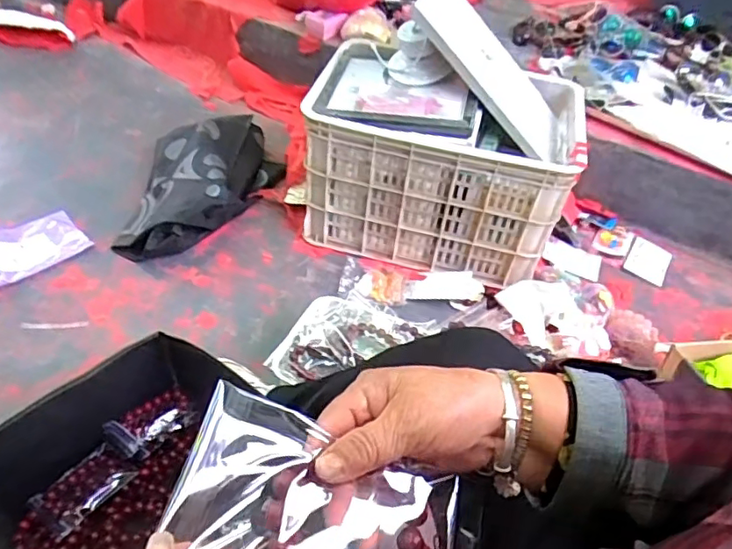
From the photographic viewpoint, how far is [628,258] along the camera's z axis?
1269mm

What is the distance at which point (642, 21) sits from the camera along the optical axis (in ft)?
5.308

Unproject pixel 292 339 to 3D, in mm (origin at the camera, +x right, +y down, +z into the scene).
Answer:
(-115, 104, 888)

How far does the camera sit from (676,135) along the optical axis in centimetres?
129.4

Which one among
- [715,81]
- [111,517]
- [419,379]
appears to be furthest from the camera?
[715,81]

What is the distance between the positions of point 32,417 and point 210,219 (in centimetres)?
53.9

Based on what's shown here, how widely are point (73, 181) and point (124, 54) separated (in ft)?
2.514

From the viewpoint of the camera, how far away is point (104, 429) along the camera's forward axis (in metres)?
0.781

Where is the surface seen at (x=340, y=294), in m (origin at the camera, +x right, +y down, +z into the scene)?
(-0.049, 0.039, 1.106)

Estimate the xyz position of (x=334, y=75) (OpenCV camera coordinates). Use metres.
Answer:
(-0.060, -0.384, 1.102)

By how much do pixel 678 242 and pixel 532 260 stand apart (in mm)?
429

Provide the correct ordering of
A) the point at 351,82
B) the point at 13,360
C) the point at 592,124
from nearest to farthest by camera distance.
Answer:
the point at 13,360 → the point at 351,82 → the point at 592,124

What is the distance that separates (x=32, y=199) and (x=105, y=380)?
678 mm

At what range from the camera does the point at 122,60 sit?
180.2 centimetres

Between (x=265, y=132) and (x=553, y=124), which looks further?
(x=265, y=132)

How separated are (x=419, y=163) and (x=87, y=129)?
97.2 cm

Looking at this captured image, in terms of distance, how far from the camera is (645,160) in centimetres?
126.1

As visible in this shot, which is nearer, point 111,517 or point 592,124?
point 111,517

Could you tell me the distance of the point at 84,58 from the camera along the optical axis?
5.892ft

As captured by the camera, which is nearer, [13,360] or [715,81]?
[13,360]

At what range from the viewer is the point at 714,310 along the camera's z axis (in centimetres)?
118.2

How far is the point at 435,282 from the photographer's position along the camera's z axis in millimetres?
1154

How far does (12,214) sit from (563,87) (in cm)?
118.7
